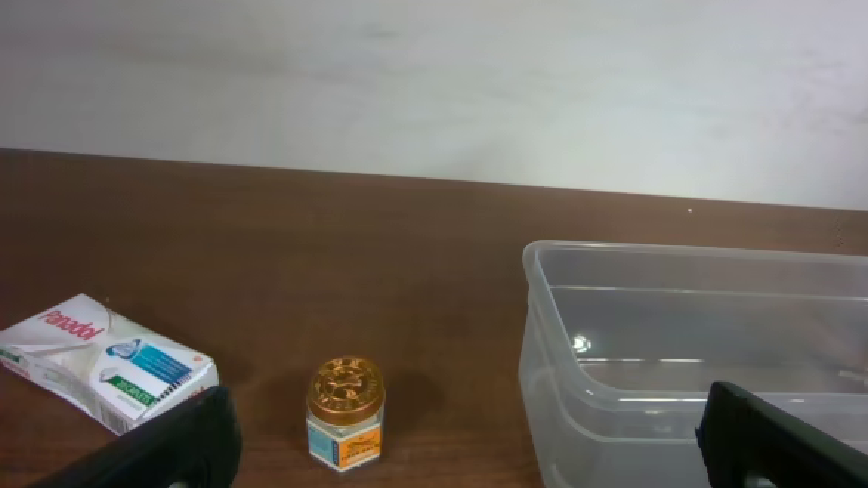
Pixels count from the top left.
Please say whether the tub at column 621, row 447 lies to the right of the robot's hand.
Yes.
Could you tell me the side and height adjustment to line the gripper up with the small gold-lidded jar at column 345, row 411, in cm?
Left by 6.4 cm; down by 10.9 cm.
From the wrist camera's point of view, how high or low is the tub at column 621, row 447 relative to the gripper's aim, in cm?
Down by 11.7 cm.
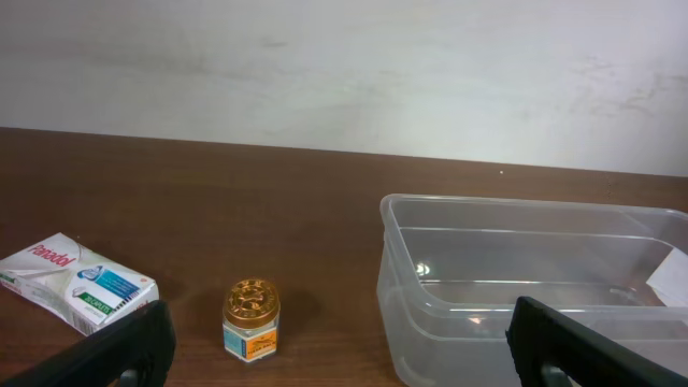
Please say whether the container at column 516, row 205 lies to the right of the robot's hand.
Yes.
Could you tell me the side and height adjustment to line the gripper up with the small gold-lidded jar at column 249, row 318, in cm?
Left by 6.5 cm; down by 10.9 cm.
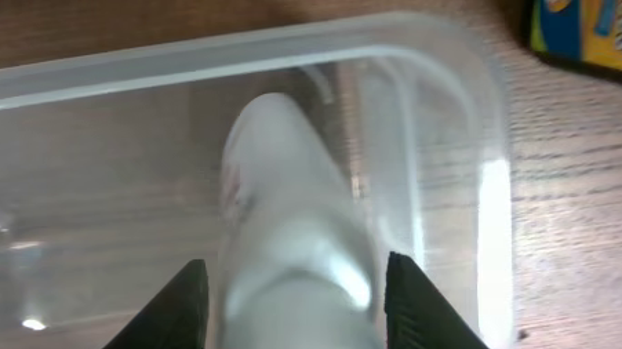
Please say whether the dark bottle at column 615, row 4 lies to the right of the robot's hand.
Yes.
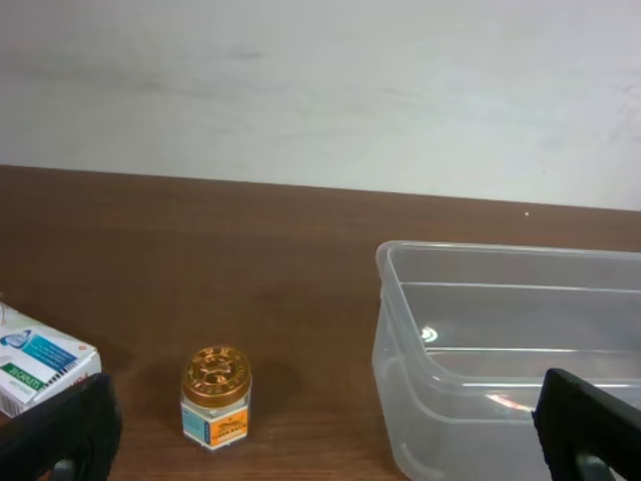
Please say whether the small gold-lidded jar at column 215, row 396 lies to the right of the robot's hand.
No.
